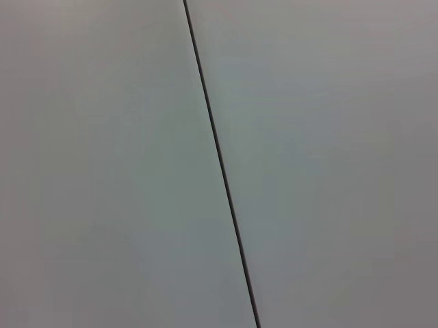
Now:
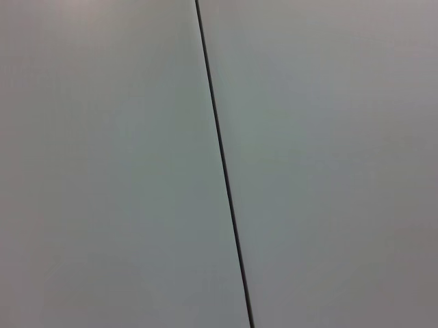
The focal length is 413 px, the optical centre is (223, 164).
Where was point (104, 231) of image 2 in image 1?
[103, 196]
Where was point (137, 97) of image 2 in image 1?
[126, 67]
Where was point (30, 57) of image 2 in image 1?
[17, 29]
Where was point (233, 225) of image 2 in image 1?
[225, 187]
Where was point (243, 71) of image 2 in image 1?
[229, 40]
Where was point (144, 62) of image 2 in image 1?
[131, 33]
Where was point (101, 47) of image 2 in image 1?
[87, 18]
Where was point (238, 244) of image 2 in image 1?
[231, 204]
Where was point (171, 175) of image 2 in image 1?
[164, 141]
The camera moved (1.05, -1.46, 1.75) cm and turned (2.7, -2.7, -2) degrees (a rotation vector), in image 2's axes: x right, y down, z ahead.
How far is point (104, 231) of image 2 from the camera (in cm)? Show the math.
In image 1: (103, 196)
Lens distortion: small
Corrected for the turn = (103, 196) rotated by (-2.7, 2.7, 2) degrees = (122, 211)
Shift in y = 211 - 231 = -20 px
Pixels from centre = 211 - 164 = 47 px
Depth = (focal length * move down - pixels from centre * move ahead) / shift = (413 * (-1.46) - 47 * 1.75) / (-20) = (-602.98 - 82.25) / (-20) = -685.23 / (-20) = 34.3 cm
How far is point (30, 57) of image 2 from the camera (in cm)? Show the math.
In image 1: (17, 29)
Lens distortion: small
Corrected for the turn = (17, 29) rotated by (-2.7, 2.7, 2) degrees = (48, 46)
Shift in x = 48 - 30 = 18 px
Pixels from centre = 48 - 223 = -175 px
Depth = (focal length * move right - pixels from centre * move ahead) / shift = (413 * 1.05 - (-175) * 1.75) / 18 = (433.65 - (-306.25)) / 18 = 739.9 / 18 = 41.1 cm
